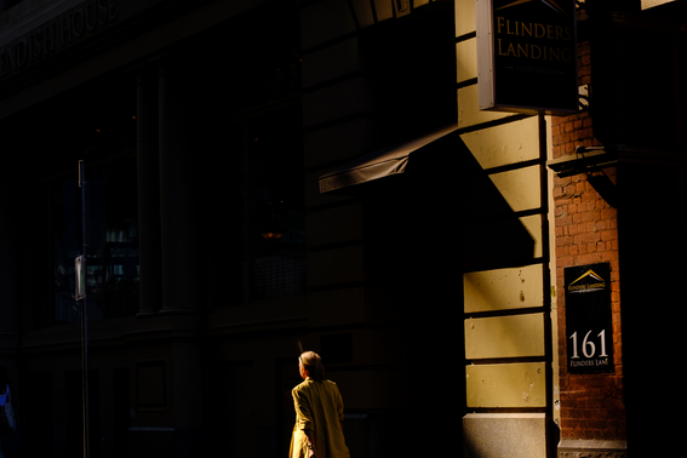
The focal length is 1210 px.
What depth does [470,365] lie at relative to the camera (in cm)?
1288

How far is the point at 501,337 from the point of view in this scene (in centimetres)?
1243

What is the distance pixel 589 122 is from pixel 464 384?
13.9ft

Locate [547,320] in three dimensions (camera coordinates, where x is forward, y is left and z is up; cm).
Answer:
(1190, -201, -91)

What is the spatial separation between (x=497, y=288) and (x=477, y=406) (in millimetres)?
1267

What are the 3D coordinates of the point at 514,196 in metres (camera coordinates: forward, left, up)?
(12.32, -1.74, 0.33)

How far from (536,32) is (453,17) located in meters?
2.94

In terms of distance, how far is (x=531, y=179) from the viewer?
12100 mm

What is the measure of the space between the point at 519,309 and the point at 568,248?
0.98 metres

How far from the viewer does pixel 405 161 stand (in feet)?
41.5

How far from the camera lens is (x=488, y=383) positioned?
41.2 ft

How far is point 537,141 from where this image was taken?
12058mm

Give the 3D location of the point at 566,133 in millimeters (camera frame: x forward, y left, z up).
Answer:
(11666, -2158, 921)

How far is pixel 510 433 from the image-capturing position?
1208 centimetres

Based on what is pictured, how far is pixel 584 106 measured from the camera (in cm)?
1142

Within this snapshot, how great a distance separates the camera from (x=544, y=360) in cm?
1186
